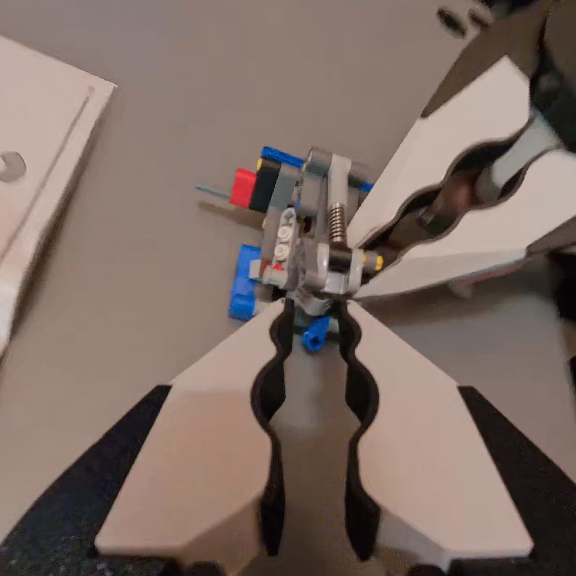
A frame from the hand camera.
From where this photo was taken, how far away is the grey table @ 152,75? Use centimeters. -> 23.1
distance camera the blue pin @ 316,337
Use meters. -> 0.173
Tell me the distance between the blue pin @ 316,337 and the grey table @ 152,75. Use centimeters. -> 15.6
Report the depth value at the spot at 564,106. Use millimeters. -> 167
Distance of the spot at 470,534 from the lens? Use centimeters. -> 5.9
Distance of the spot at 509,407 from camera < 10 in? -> yes
